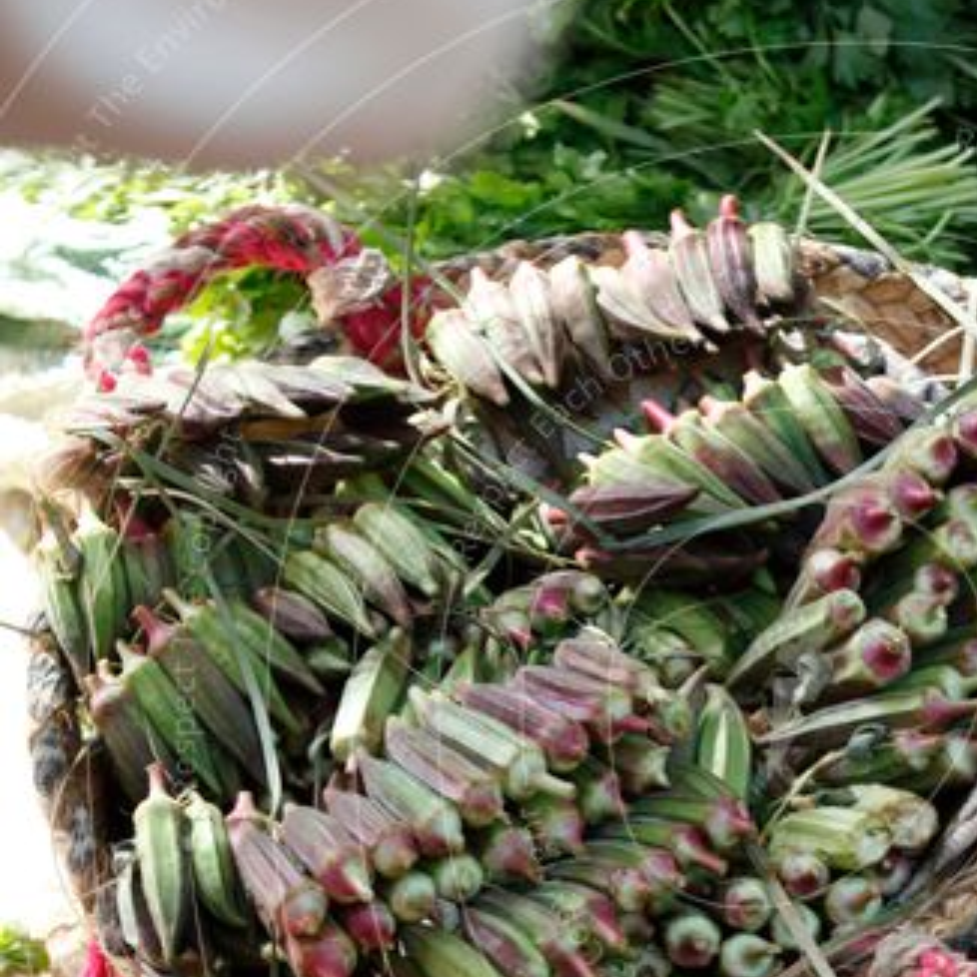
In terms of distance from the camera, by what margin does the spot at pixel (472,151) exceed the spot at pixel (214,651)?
approx. 45 centimeters
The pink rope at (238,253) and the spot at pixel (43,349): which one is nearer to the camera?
the pink rope at (238,253)
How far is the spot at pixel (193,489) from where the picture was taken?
approx. 170 centimeters
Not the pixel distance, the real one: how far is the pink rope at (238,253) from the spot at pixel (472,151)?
approx. 33 centimeters
